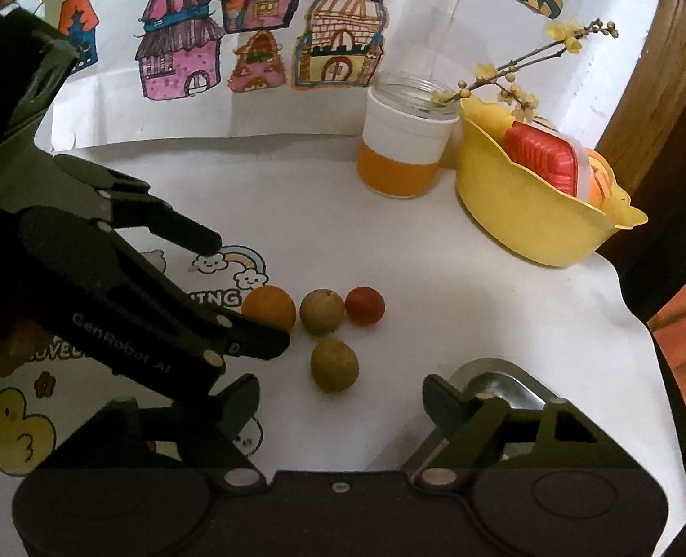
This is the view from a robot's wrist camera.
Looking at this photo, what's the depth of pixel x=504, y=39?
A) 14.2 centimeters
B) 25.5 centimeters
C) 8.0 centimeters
B) 25.5 centimeters
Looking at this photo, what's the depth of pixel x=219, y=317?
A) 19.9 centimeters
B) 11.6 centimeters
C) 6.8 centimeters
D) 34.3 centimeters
B) 11.6 centimeters
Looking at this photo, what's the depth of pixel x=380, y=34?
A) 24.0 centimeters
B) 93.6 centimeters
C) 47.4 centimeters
A) 24.0 centimeters
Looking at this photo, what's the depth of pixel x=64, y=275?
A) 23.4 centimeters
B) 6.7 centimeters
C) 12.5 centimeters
B) 6.7 centimeters
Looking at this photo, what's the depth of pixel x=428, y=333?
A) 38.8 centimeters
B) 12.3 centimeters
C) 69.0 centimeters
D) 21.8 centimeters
D) 21.8 centimeters
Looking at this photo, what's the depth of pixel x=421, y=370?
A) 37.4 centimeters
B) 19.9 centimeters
B) 19.9 centimeters
